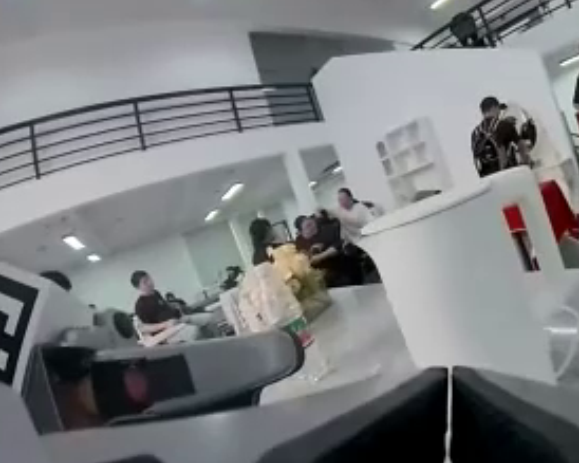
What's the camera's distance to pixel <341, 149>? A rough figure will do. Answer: About 5.9 m.
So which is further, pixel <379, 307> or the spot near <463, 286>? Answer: Pixel <379, 307> is further away.
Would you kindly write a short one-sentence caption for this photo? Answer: A tilted view from a tabletop shows several people in a bright, white indoor space with an upper level.
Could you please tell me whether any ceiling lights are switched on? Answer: Yes, several are lit.
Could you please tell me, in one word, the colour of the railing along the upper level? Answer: Black
